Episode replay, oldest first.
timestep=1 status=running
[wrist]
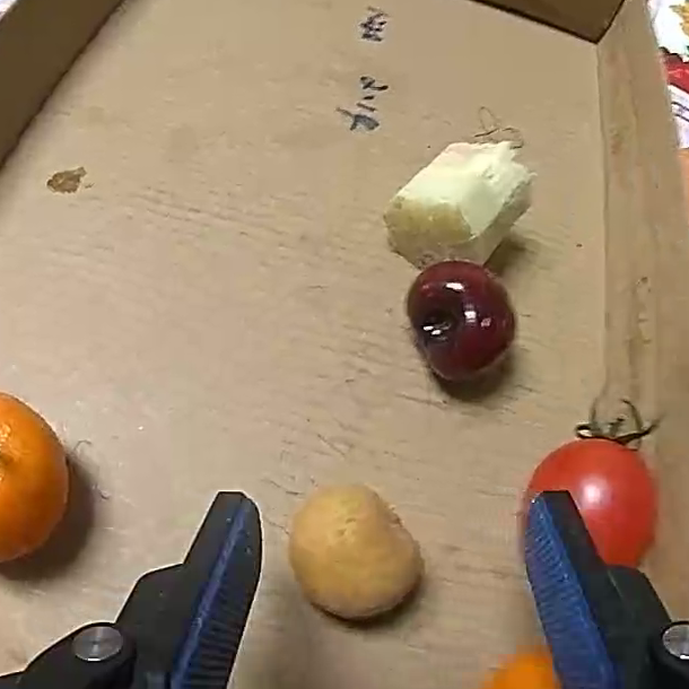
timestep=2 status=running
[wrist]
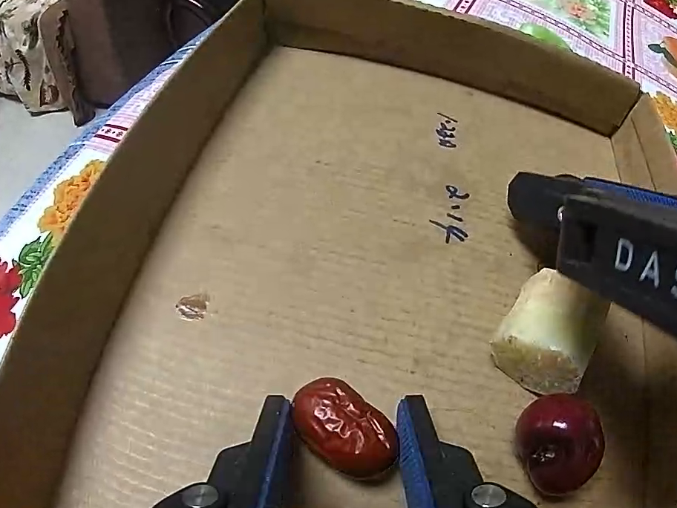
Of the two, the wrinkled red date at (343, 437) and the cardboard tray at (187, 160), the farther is the cardboard tray.
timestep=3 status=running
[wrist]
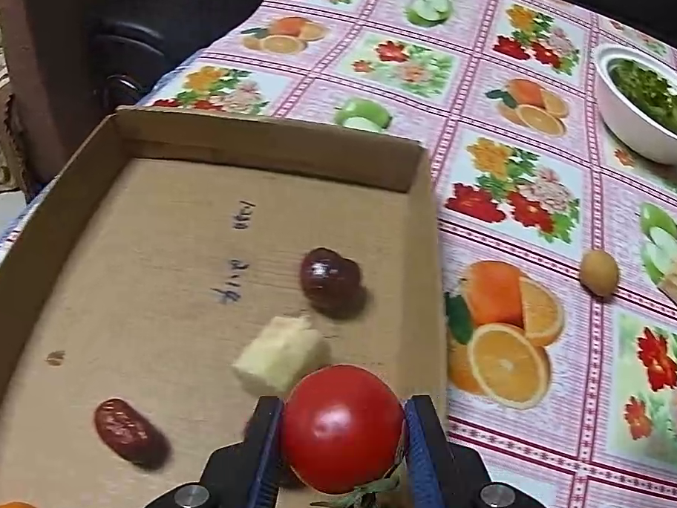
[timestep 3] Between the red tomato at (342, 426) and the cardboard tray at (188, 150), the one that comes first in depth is the red tomato.
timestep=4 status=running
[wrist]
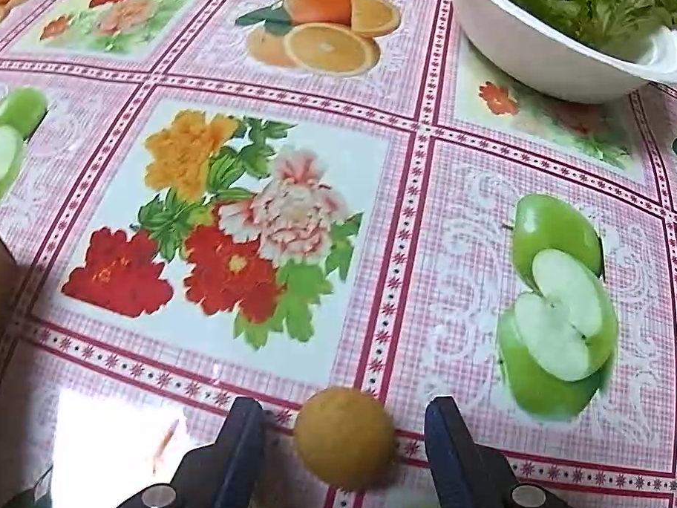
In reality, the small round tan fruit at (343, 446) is 0.028m wide.
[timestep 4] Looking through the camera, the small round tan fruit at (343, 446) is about 0.108m away.
